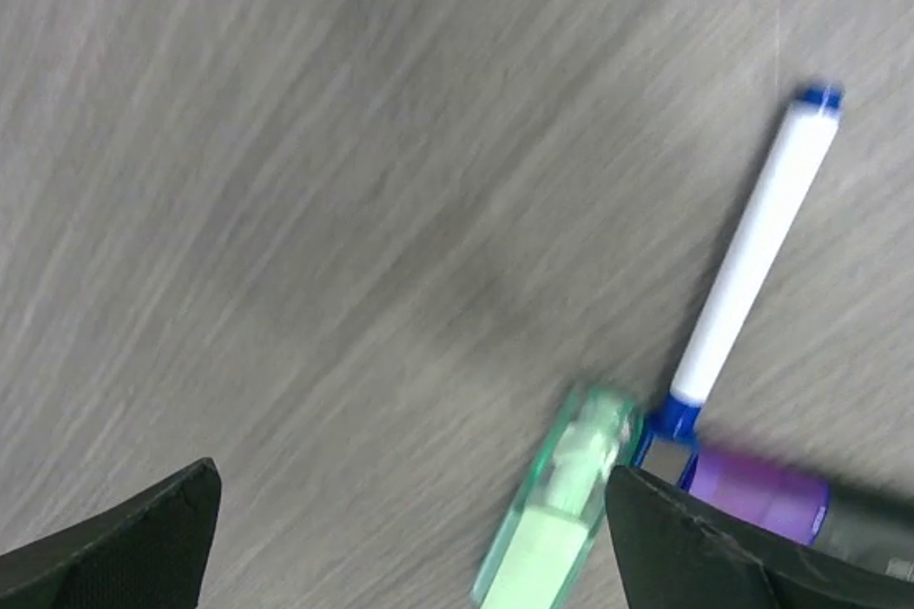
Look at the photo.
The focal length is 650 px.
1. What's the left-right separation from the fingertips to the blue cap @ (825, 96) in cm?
right: 8.1
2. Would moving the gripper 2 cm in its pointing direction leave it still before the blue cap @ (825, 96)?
Yes
